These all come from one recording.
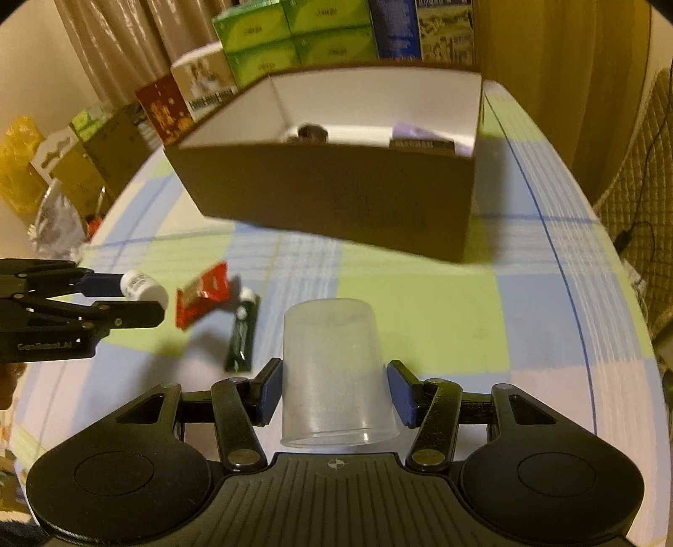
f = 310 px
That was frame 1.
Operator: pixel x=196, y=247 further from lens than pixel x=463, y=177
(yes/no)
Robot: yes
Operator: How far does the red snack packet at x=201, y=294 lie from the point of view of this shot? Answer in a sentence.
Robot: The red snack packet at x=201, y=294 appears at a camera distance of 280 millimetres.
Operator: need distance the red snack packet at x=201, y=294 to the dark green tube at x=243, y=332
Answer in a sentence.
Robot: The estimated distance from the dark green tube at x=243, y=332 to the red snack packet at x=201, y=294 is 58 millimetres.
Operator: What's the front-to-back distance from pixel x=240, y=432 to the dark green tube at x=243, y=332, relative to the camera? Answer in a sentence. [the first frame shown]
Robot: Seen from the camera, the dark green tube at x=243, y=332 lies further off than pixel x=240, y=432 by about 200 millimetres.
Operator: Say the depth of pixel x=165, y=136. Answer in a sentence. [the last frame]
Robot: The distance between the lens and pixel x=165, y=136 is 566 millimetres.
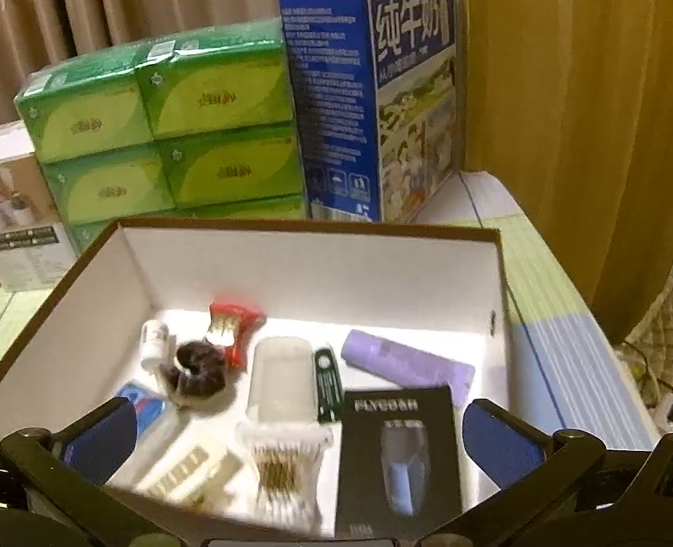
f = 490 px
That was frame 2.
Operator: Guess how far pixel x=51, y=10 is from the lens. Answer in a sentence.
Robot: From the viewpoint of this photo, pixel x=51, y=10 is 1035 millimetres away.
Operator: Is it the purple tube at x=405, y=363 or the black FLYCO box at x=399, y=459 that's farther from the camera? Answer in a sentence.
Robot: Seen from the camera, of the purple tube at x=405, y=363 and the black FLYCO box at x=399, y=459 the further one is the purple tube.
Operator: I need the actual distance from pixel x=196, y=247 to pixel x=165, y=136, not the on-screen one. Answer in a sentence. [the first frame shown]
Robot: A straight line from pixel x=196, y=247 to pixel x=165, y=136 would be 407 millimetres long.
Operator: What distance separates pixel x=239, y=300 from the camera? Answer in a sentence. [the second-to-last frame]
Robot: From the lens, pixel x=239, y=300 is about 304 millimetres away.
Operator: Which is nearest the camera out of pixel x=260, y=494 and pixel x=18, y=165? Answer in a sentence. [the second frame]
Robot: Between pixel x=260, y=494 and pixel x=18, y=165, the lens is nearest to pixel x=260, y=494.
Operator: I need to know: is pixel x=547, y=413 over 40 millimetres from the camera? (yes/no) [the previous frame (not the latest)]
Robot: yes
